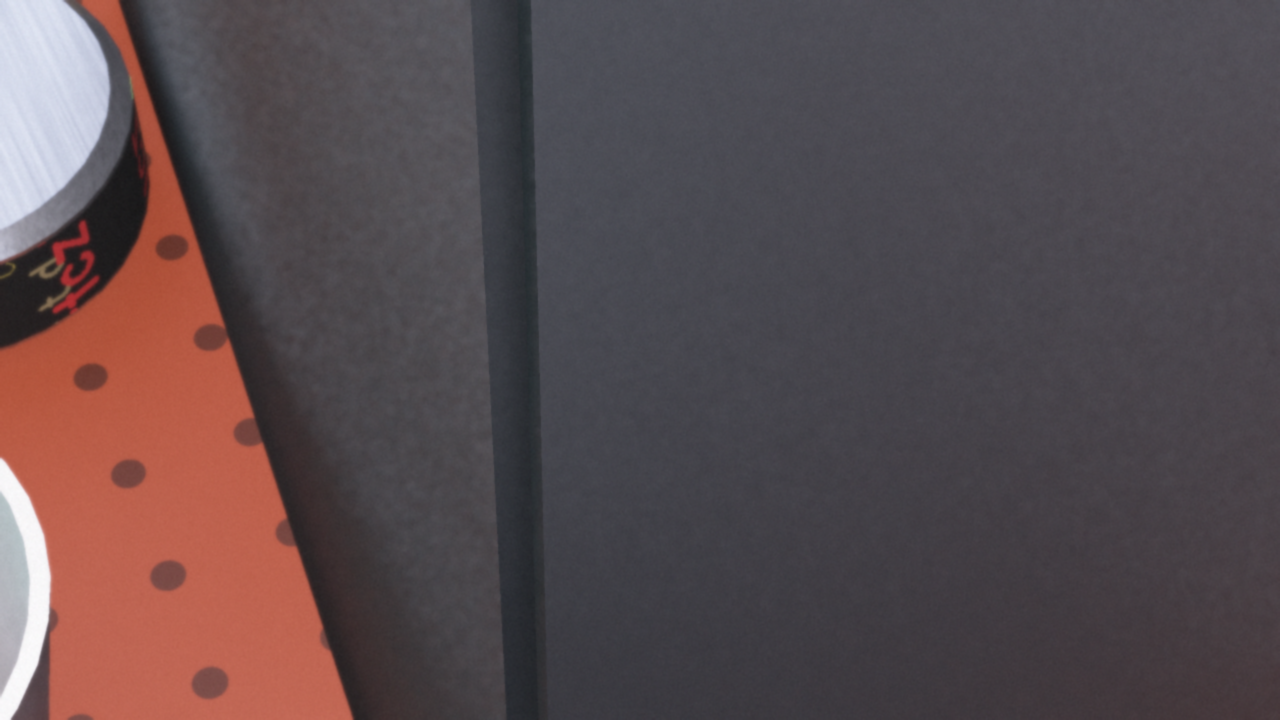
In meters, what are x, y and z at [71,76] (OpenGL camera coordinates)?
(-0.116, 0.058, -0.541)

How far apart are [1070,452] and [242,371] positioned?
0.291 m

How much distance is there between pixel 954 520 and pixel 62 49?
0.322m

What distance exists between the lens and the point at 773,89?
206mm

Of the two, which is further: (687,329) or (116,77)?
(116,77)

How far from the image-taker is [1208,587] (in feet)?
1.004

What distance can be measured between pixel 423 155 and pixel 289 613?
28.9 centimetres

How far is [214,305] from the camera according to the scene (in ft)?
1.808

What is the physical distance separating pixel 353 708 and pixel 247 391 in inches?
3.10

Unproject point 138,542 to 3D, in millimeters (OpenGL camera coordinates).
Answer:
(-98, -36, -517)

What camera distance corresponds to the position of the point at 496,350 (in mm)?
227

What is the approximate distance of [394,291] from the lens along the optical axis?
10.81 inches

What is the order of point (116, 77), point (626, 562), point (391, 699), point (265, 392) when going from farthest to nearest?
1. point (116, 77)
2. point (265, 392)
3. point (391, 699)
4. point (626, 562)

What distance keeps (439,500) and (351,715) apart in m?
0.220

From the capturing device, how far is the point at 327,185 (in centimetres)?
30.6

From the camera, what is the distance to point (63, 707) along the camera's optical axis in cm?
49.6

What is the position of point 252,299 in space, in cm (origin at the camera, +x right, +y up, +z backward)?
(-6.7, 1.0, -45.8)

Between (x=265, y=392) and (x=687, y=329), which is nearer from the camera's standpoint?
(x=687, y=329)

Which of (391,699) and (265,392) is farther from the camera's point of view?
(265,392)

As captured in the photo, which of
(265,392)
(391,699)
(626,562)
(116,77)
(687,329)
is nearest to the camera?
(687,329)

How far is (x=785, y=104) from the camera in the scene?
20.8cm

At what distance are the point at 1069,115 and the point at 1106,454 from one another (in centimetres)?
5.9

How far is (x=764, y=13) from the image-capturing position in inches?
7.80
